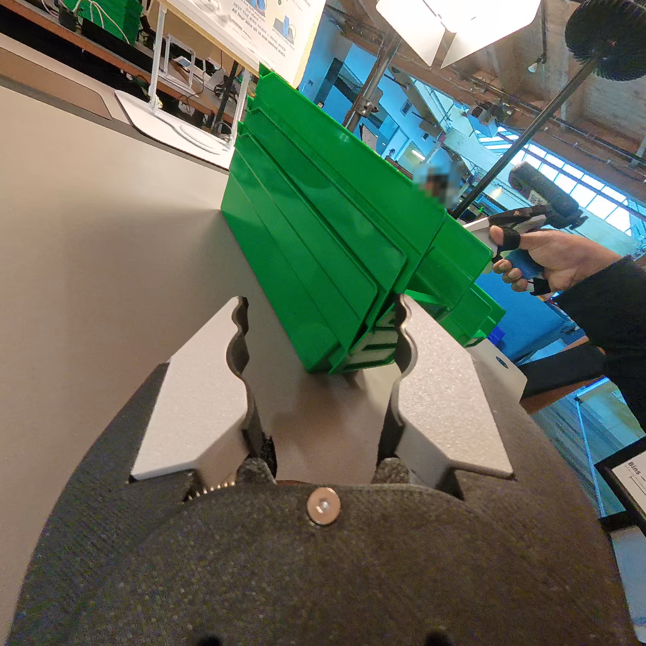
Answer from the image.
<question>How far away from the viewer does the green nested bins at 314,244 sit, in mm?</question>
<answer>around 215 millimetres</answer>
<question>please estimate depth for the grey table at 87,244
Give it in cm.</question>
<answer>around 19.8 centimetres</answer>
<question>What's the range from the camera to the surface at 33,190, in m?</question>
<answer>around 0.205 metres</answer>
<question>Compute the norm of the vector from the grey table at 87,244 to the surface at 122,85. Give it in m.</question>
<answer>around 1.649 metres</answer>
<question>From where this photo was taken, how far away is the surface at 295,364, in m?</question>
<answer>around 0.233 metres</answer>
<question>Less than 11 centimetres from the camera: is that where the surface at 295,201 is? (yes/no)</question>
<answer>no</answer>
